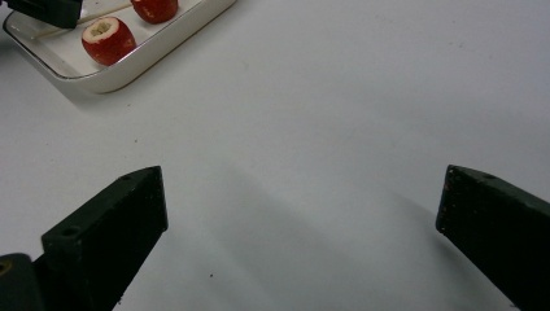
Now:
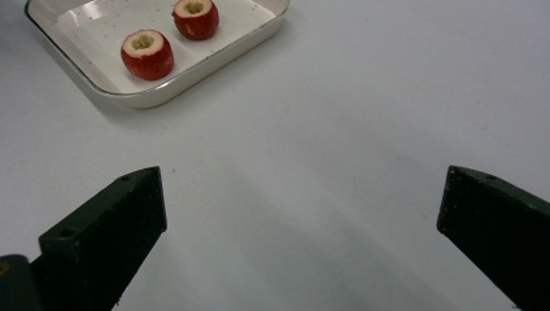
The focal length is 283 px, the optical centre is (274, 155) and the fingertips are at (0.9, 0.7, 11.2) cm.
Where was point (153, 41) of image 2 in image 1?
[110, 26]
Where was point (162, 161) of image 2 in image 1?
[132, 139]
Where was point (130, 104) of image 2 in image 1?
[93, 87]
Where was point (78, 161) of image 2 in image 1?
[50, 148]
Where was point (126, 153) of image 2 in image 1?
[94, 134]
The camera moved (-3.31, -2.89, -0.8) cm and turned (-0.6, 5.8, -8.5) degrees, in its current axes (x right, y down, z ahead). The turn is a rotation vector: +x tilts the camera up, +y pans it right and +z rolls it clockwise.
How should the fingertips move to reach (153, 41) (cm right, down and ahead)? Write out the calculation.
Match in image 1: (110, 26)
Lens distortion: small
Corrected for the turn = (110, 26) rotated by (0.6, -5.8, 8.5) degrees = (92, -13)
Parallax in x = 92 - 153 = -61 px
Pixels from centre = 92 - 274 = -182 px
Depth = (focal length × move right - pixels from centre × move ahead) / parallax = (283 × (-3.31) - (-182) × (-0.8)) / (-61) = (-936.73 - 145.6) / (-61) = -1082.33 / (-61) = 17.7 cm
Right of the camera = (x - centre x) × depth / focal length = (153 - 274) × 17.7 / 283 = -7.6 cm
Down from the camera = (y - centre y) × depth / focal length = (41 - 155) × 17.7 / 283 = -7.1 cm
Offset = (right, down, depth) - fingertips = (-7.6, -7.1, 17.7) - (0.9, 0.7, 11.2) = (-8.5, -7.8, 6.5) cm
Is that point where the fingertips would close? no
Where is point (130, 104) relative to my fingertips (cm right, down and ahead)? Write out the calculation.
Match in image 1: (93, 87)
Lens distortion: small
Corrected for the turn = (93, 87) rotated by (0.6, -5.8, 8.5) degrees = (63, 49)
Parallax in x = 63 - 130 = -67 px
Pixels from centre = 63 - 274 = -211 px
Depth = (focal length × move right - pixels from centre × move ahead) / parallax = (283 × (-3.31) - (-211) × (-0.8)) / (-67) = (-936.73 - 168.8) / (-67) = -1105.53 / (-67) = 16.5 cm
Right of the camera = (x - centre x) × depth / focal length = (130 - 274) × 16.5 / 283 = -8.4 cm
Down from the camera = (y - centre y) × depth / focal length = (104 - 155) × 16.5 / 283 = -3.0 cm
Offset = (right, down, depth) - fingertips = (-8.4, -3.0, 16.5) - (0.9, 0.7, 11.2) = (-9.3, -3.7, 5.3) cm
Is that point where the fingertips would close? no
